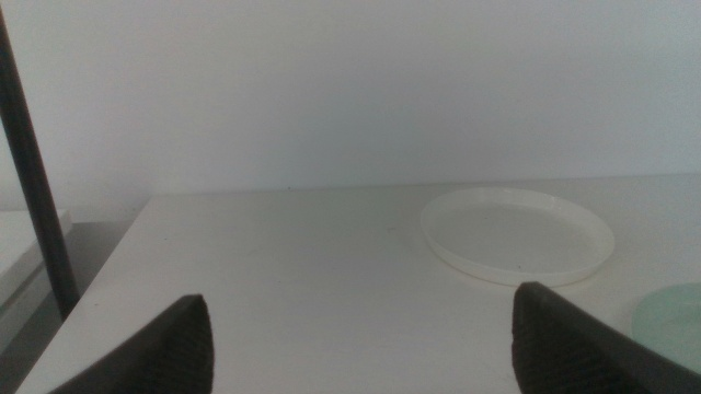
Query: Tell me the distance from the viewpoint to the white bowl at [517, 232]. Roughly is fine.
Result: 0.54 metres
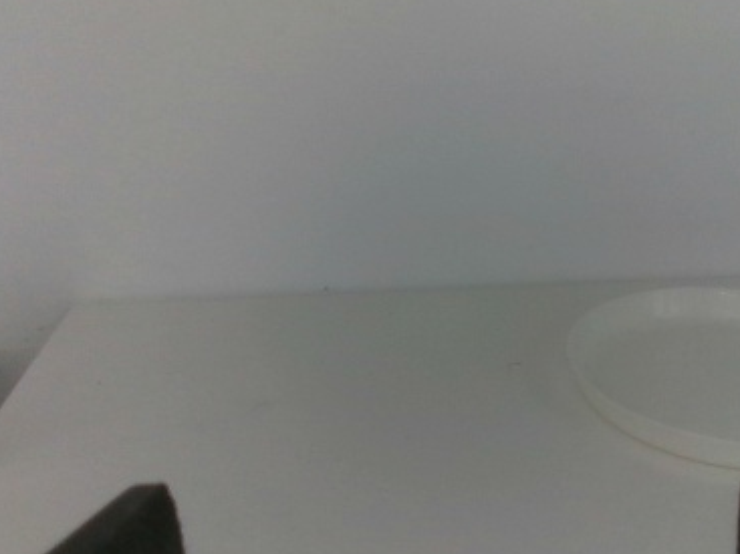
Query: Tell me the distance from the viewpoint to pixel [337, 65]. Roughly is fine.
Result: 0.60 metres
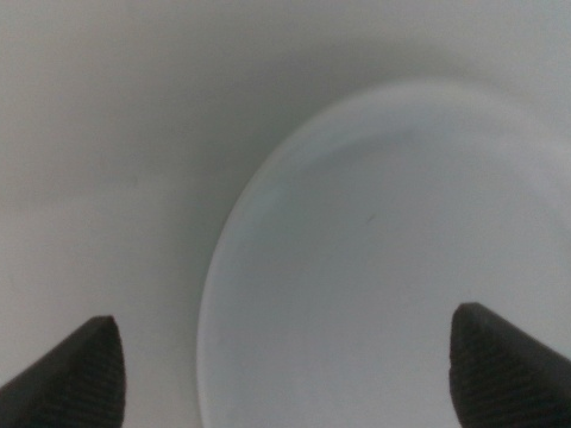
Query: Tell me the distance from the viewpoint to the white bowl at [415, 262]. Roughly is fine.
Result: 0.22 metres
